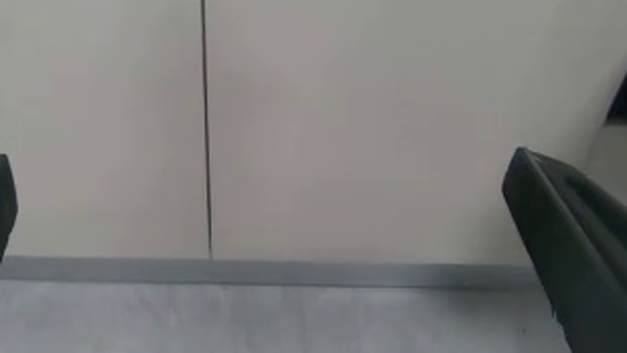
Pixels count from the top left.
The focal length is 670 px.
> Compare the depth of the surface at <550, 31> and the surface at <500, 270>; which is closer to the camera? Tell me briefly.
The nearer one is the surface at <550, 31>.
> Give me the range from the camera to the surface at <333, 82>. I need it in meters. Tell me briefly.
Approximately 0.675m.
> Can you see whether the surface at <459, 173> or the surface at <128, 323> is farther from the camera? Tell me briefly.
The surface at <128, 323>, by depth.
> For this image, determine the depth of the surface at <145, 78>. I need it in meters. Tell me briefly.
The depth is 0.649m.
> How long would a straight line from the surface at <459, 173> to the surface at <550, 31> be? I need it in meters. Tell me briefly.
0.184m
